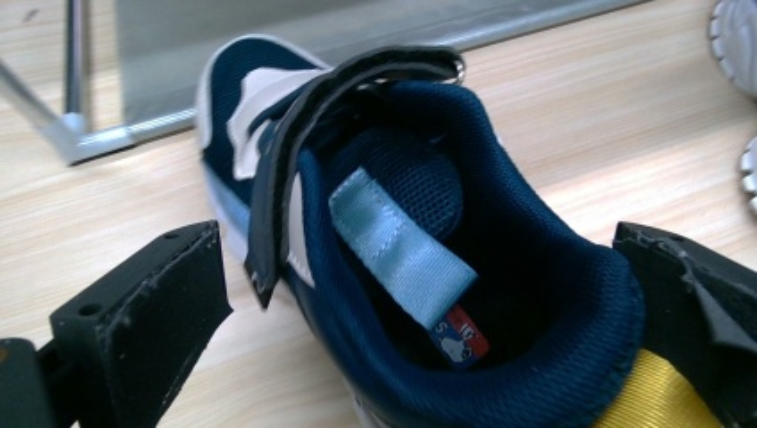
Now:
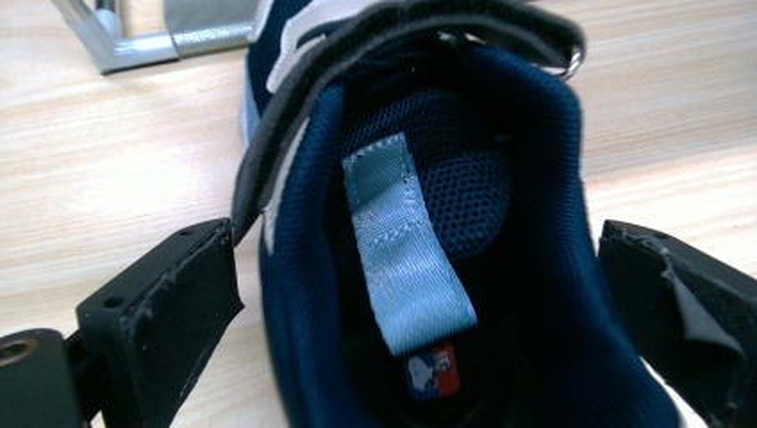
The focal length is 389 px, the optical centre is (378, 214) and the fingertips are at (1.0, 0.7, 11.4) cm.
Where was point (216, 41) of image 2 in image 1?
[165, 127]
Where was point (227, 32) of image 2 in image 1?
[174, 119]
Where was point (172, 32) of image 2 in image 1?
[128, 124]
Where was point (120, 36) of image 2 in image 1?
[84, 133]
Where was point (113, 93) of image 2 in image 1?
[80, 180]
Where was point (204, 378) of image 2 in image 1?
out of view
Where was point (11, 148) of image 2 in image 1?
out of view
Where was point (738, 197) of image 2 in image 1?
[637, 202]
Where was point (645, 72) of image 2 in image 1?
[544, 105]
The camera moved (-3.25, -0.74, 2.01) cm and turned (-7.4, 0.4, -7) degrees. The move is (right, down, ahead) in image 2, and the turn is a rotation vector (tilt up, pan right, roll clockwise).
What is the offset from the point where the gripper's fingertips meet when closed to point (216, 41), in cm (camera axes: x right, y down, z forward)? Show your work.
In image 1: (165, 127)
Lens distortion: small
With the camera's turn undone = (165, 127) rotated by (7.4, -0.4, 7) degrees = (168, 45)
Disparity in x = 168 - 216 = -48 px
Pixels from centre = 168 - 378 = -210 px
Depth = (focal length * move right - pixels from centre * move ahead) / disparity = (389 * (-3.25) - (-210) * 2.01) / (-48) = (-1264.25 - (-422.1)) / (-48) = -842.15 / (-48) = 17.5 cm
Right of the camera = (x - centre x) * depth / focal length = (216 - 378) * 17.5 / 389 = -7.3 cm
Down from the camera = (y - centre y) * depth / focal length = (41 - 214) * 17.5 / 389 = -7.8 cm
Offset = (right, down, depth) - fingertips = (-7.3, -7.8, 17.5) - (1.0, 0.7, 11.4) = (-8.3, -8.5, 6.1) cm
Between the fingers? no
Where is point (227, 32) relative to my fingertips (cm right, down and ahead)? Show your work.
In image 1: (174, 119)
Lens distortion: small
With the camera's turn undone = (174, 119) rotated by (7.4, -0.4, 7) degrees = (178, 37)
Disparity in x = 178 - 227 = -49 px
Pixels from centre = 178 - 378 = -200 px
Depth = (focal length * move right - pixels from centre * move ahead) / disparity = (389 * (-3.25) - (-200) * 2.01) / (-49) = (-1264.25 - (-402)) / (-49) = -862.25 / (-49) = 17.6 cm
Right of the camera: about -6.9 cm
Down from the camera: about -8.3 cm
Offset = (right, down, depth) - fingertips = (-6.9, -8.3, 17.6) - (1.0, 0.7, 11.4) = (-7.9, -9.0, 6.2) cm
Between the fingers? no
